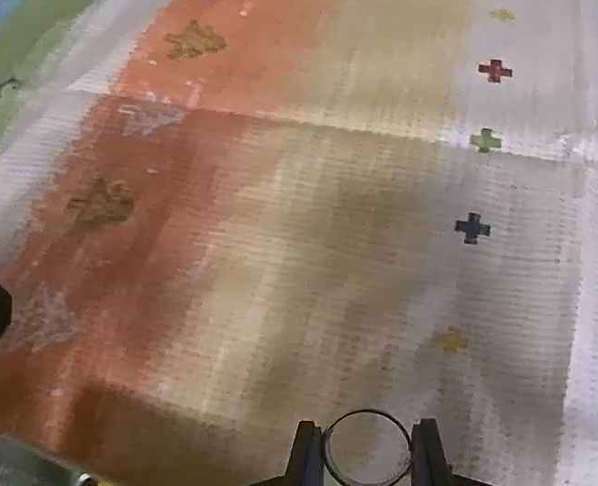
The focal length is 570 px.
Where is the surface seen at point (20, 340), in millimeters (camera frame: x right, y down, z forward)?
(-137, 43, 249)

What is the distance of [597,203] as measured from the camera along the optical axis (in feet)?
0.824

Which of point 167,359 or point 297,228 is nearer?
point 167,359

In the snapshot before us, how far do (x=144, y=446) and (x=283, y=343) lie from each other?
0.075 metres

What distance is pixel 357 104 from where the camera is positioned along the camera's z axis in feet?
1.003

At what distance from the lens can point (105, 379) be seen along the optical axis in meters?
0.238

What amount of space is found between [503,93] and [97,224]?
23.1 centimetres

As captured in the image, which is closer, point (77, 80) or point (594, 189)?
point (594, 189)

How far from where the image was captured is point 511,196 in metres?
0.260

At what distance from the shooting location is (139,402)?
23.2cm

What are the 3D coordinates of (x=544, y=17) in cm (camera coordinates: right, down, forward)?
(15.7, -15.5, 33.0)

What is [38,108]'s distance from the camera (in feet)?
1.119

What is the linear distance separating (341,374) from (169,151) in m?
0.158

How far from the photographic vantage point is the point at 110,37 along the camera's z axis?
36.9 cm

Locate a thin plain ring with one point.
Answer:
(369, 449)

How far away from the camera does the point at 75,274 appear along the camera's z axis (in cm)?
26.7

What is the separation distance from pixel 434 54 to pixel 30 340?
10.69 inches

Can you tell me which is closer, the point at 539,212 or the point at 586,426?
the point at 586,426
